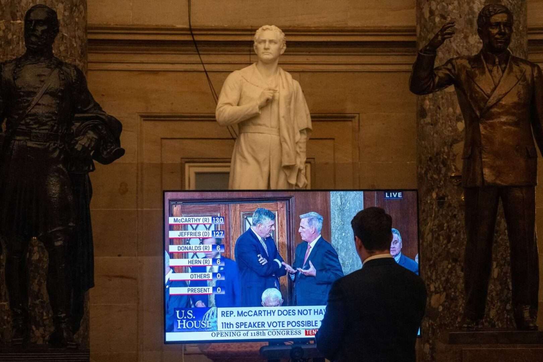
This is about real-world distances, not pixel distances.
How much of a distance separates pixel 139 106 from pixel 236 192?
2419mm

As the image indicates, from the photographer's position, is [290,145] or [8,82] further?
[290,145]

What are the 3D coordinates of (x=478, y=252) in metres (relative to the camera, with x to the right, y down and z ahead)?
(1.29, 0.44, 6.60)

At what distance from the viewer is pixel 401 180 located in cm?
1016

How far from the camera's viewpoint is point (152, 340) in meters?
9.87

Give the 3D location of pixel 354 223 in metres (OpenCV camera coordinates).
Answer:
(0.38, 0.20, 4.89)

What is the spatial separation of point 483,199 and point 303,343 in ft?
6.36

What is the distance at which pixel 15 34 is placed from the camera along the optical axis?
27.2 ft

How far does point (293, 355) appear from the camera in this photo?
7645mm

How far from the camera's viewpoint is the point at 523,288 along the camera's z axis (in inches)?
261

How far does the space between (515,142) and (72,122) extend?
273 centimetres

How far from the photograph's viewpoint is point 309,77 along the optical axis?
10.2m

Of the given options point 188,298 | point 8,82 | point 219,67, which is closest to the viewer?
point 8,82

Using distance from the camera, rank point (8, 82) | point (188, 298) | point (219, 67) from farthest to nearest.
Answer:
point (219, 67) → point (188, 298) → point (8, 82)

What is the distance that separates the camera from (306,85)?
10.1 meters

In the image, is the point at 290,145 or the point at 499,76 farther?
the point at 290,145

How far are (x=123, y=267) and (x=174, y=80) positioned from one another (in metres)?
1.83

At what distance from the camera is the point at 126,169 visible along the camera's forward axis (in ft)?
32.9

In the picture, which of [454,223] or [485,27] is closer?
[485,27]

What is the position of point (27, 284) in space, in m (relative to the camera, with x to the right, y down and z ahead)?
(-1.43, 0.61, 6.25)

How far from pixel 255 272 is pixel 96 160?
1961 millimetres

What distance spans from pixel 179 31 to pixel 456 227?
3.23 metres

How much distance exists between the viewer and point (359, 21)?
10.3 m
